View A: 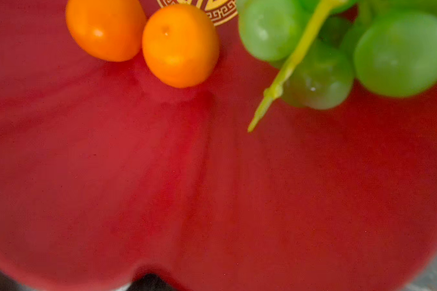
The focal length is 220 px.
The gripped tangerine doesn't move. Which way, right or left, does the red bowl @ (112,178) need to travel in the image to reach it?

Right

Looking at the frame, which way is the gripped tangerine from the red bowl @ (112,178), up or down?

Up

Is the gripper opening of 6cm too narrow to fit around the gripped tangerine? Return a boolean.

False

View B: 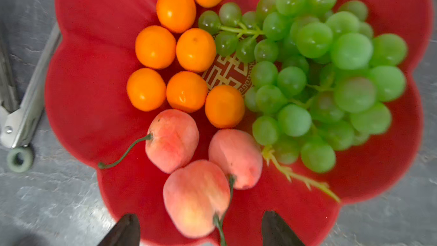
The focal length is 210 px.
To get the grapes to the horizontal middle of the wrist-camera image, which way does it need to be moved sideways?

Left

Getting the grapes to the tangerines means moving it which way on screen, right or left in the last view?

Left

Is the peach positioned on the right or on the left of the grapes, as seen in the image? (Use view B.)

Left

